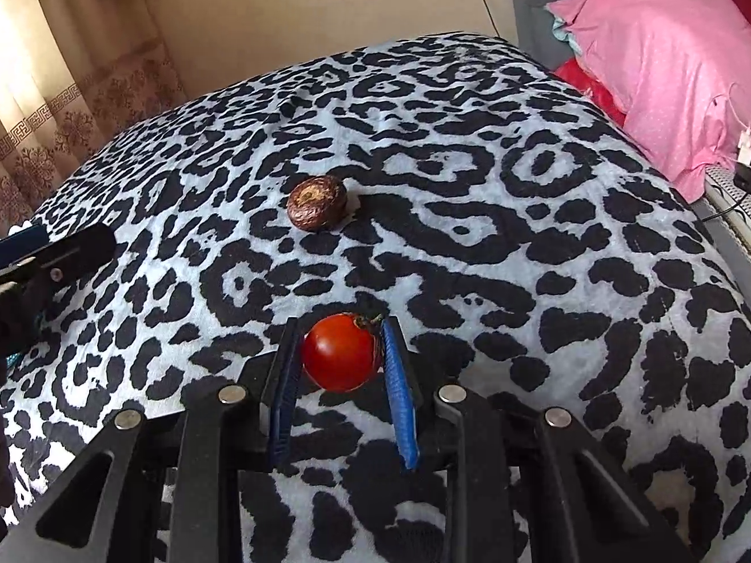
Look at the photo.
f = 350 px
How wide is the brown wrinkled fruit at 315,207 where the fingers would close on it? In m, please.

0.039

For this photo, is the spotted blanket at 531,254 or the red tomato at 340,349 closer to the camera?

red tomato

